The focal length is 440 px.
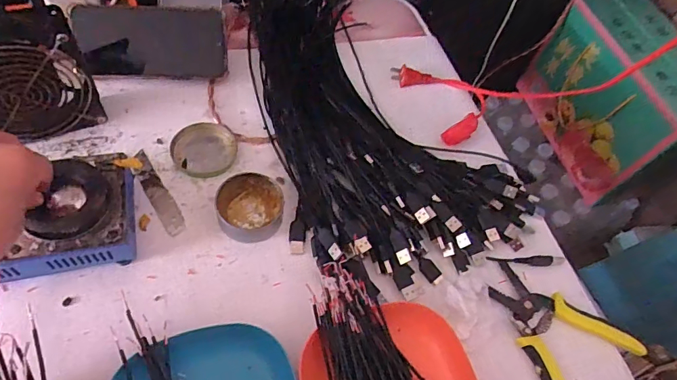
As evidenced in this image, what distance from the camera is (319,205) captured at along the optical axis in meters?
0.44

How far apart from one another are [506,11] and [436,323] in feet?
2.06

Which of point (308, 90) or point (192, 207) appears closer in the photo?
point (192, 207)

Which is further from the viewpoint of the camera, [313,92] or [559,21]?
[559,21]

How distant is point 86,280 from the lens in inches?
15.17

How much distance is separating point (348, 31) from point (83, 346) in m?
0.47

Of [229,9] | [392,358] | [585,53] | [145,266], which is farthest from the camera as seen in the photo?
[585,53]

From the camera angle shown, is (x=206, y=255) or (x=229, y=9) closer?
(x=206, y=255)

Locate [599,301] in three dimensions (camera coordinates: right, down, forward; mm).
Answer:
(462, 197, 784)

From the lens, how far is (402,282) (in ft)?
1.35

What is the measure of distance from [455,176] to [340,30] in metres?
0.26

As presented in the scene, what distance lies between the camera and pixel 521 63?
3.158 feet

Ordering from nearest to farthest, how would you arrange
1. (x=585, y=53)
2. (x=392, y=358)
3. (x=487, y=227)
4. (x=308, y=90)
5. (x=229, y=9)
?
(x=392, y=358) → (x=487, y=227) → (x=308, y=90) → (x=229, y=9) → (x=585, y=53)

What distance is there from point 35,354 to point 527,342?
1.308 ft

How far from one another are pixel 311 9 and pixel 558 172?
23.07 inches

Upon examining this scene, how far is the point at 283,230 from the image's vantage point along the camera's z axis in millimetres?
435

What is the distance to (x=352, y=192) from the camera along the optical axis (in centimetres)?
44.8

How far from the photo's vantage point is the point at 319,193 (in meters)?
0.44

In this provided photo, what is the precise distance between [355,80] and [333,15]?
0.384 ft

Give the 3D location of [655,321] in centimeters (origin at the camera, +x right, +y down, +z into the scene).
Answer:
(50.4, 20.9, 70.3)

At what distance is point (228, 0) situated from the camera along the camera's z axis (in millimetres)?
553

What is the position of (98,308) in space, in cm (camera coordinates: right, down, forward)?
(-20.4, 10.1, 37.7)

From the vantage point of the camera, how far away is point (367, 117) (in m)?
0.50
